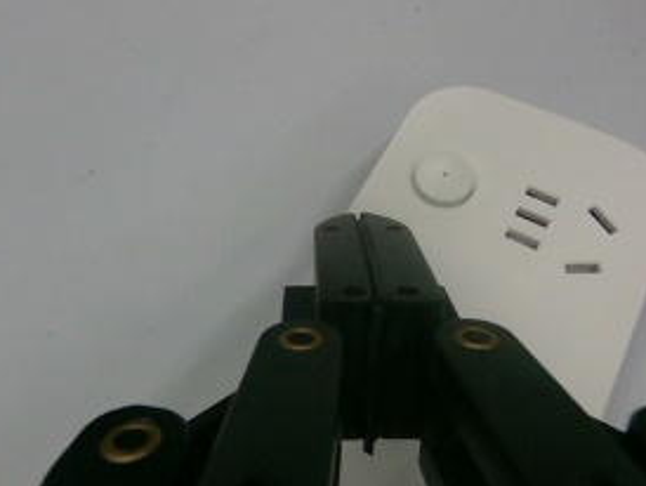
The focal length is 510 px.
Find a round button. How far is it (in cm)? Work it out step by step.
Location: (444, 171)
Endpoints: (422, 157), (464, 199)
Span in the image = √((464 − 422)² + (199 − 157)²) = 59 px
Real span ≈ 1.5 cm
Depth = focal length × real span / span in the image = 510 × 1.5 / 59 = 13.0 cm
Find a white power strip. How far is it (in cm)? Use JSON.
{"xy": [531, 199], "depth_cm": 12.5}
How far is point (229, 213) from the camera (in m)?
0.166
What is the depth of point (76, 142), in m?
0.182
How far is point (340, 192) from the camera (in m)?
0.166
